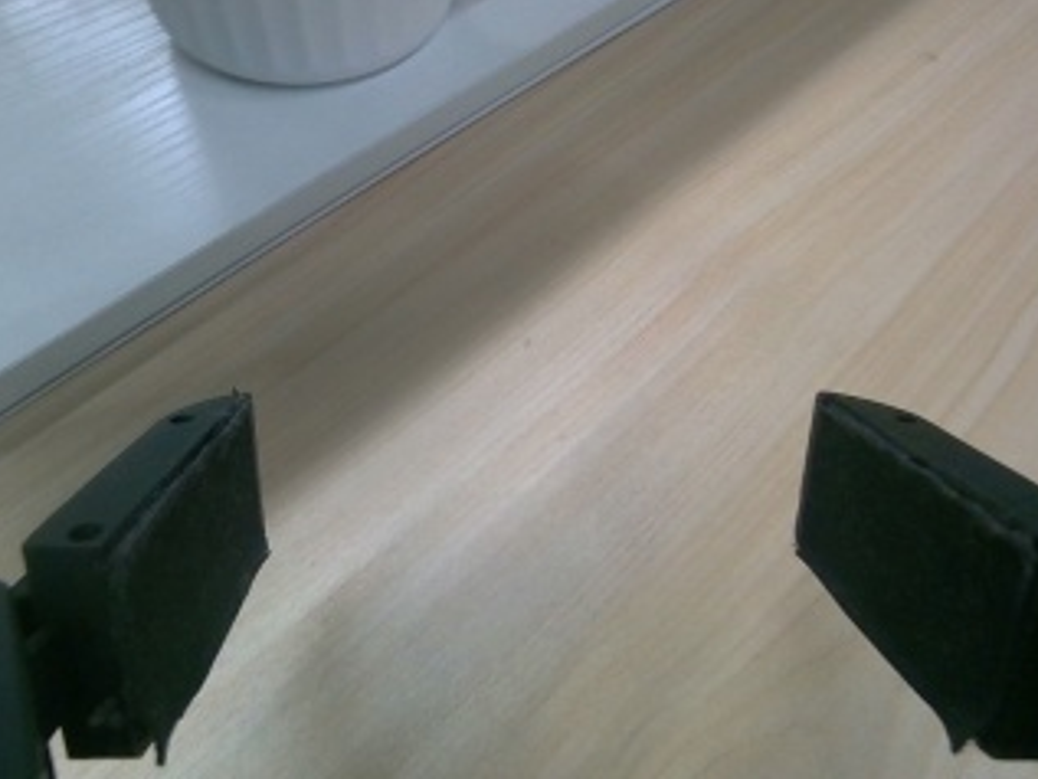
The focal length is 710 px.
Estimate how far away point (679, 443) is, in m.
0.152
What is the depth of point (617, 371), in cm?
16.1
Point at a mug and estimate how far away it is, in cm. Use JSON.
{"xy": [296, 27], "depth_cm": 16.2}
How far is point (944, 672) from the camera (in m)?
0.072
